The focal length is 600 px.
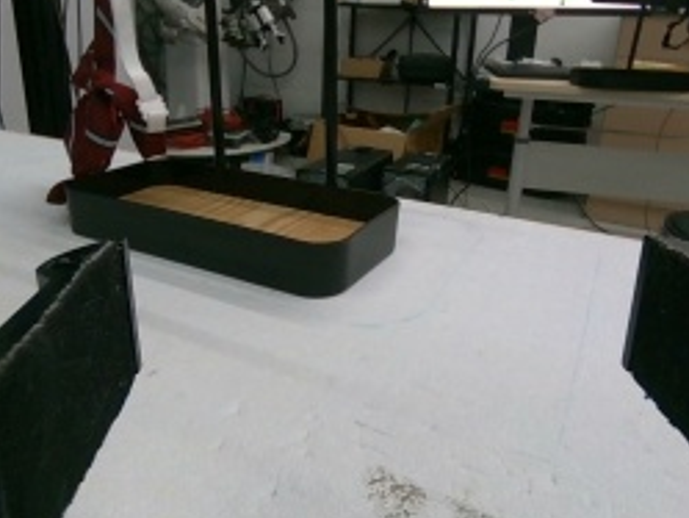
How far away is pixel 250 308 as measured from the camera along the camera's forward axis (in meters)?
0.293

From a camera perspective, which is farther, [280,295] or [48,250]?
[48,250]

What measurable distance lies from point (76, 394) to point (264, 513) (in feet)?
0.382

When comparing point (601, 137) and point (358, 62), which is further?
point (358, 62)

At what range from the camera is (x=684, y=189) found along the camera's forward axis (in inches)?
69.68

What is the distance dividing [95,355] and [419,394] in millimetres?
171

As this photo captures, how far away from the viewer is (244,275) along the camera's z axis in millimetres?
319

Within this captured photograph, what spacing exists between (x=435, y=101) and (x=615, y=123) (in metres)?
0.934

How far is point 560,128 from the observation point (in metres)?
2.588

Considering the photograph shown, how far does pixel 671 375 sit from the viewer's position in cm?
9.0

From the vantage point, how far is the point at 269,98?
10.999ft

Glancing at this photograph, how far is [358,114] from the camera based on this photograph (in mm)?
3030

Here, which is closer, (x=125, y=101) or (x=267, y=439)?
(x=267, y=439)

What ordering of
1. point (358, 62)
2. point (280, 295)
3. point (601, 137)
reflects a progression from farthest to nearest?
point (358, 62) → point (601, 137) → point (280, 295)

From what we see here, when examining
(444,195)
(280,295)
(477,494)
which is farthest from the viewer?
(444,195)

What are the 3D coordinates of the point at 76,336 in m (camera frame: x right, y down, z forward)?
(-0.034, 0.010, 0.074)

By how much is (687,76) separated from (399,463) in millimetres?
1388

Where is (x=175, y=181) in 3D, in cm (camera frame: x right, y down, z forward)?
(-12.6, -5.8, 44.2)

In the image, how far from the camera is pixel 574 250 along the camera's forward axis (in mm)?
385

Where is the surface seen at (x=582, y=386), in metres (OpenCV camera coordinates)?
(0.095, 0.051, 0.245)

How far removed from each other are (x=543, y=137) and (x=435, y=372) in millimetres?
2601

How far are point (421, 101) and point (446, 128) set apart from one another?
267mm

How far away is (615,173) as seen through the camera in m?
1.788
